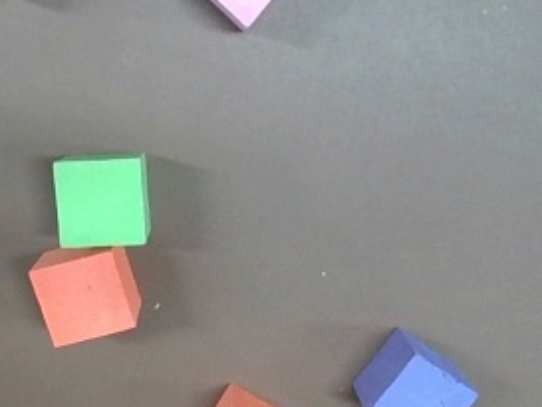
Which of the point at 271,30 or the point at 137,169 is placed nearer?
the point at 137,169

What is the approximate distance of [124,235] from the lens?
20.55 inches

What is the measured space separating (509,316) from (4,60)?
0.429m

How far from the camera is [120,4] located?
1.807ft

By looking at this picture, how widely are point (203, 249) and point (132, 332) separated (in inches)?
3.49

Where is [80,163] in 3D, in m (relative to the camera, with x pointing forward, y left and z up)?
(0.512, 0.129, 0.027)

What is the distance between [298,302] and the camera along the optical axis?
0.600m

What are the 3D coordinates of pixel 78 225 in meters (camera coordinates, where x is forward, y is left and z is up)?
(0.518, 0.132, -0.015)

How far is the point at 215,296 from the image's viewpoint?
59.5 cm

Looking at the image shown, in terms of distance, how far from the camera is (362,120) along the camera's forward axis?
57.6 cm

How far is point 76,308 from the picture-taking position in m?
0.529

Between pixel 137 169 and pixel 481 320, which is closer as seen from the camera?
pixel 137 169

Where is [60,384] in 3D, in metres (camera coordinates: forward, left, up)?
(0.602, 0.170, -0.146)

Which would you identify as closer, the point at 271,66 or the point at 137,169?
the point at 137,169

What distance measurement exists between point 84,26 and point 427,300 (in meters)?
0.331

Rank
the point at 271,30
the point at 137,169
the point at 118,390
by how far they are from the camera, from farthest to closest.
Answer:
the point at 118,390, the point at 271,30, the point at 137,169

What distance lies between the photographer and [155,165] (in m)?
0.574

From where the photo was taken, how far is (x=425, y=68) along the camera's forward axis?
22.51 inches

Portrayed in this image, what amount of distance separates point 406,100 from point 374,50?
0.043 meters

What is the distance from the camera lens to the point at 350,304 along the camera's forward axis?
602 millimetres

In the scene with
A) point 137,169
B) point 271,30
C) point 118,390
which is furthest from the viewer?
point 118,390

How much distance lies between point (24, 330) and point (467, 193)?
1.172ft

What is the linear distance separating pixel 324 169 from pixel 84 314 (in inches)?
8.10
